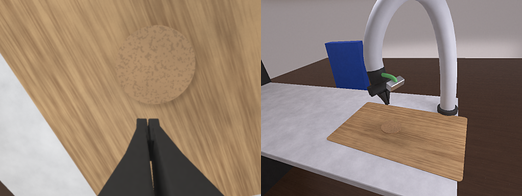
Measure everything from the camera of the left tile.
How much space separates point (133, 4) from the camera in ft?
0.563

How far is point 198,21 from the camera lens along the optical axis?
172 millimetres

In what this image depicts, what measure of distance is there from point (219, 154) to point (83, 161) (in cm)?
18.8

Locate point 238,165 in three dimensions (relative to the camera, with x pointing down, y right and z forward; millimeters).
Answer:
(87, 140, 227)

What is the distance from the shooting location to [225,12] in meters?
0.167

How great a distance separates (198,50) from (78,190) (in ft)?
0.896

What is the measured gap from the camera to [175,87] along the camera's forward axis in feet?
0.636

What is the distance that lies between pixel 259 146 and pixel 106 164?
20.0cm

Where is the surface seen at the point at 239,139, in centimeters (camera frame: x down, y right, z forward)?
(5.2, 13.4, 21.4)

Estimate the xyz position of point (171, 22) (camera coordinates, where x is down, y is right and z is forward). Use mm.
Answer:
(-77, 41, 174)

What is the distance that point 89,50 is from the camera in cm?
19.2

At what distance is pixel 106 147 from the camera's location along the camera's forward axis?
237 mm

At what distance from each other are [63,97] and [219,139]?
20.5cm

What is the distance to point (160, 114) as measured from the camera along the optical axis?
0.695ft

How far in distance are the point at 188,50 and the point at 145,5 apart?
0.063 metres

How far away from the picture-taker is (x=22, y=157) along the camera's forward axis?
0.865 feet

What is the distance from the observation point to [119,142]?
0.233 meters
